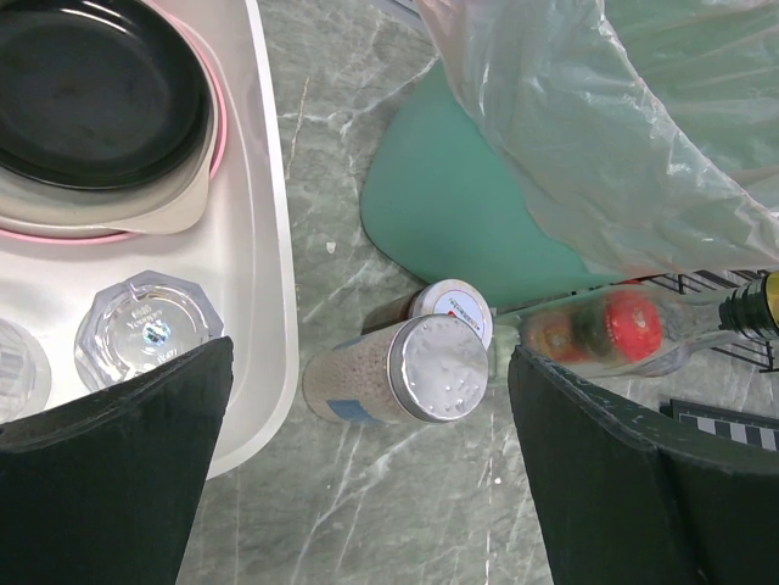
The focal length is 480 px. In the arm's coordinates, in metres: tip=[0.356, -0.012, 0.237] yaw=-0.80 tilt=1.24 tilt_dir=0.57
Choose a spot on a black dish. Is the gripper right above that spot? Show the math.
Black dish: at (104, 88)
Spot straight below the gripper: (238, 398)
Gap right in the image ≈ -0.109 m
Gap up in the image ≈ 0.194 m
Image right, in the arm's axes = (cos(yaw), sin(yaw)) = (cos(-0.80), sin(-0.80)) = (0.697, -0.717)
Image up, in the arm's axes = (-sin(yaw), cos(yaw)) = (0.717, 0.697)
Move = gap right * image right + gap up * image up = -0.109 * (0.697, -0.717) + 0.194 * (0.717, 0.697) = (0.063, 0.213) m
Goal = tip + move = (0.356, -0.012) + (0.063, 0.213) = (0.419, 0.201) m
Length of the move = sqrt(0.063^2 + 0.213^2) = 0.222 m
Lined up (within 0.02 m)? 0.222 >= 0.02, so no
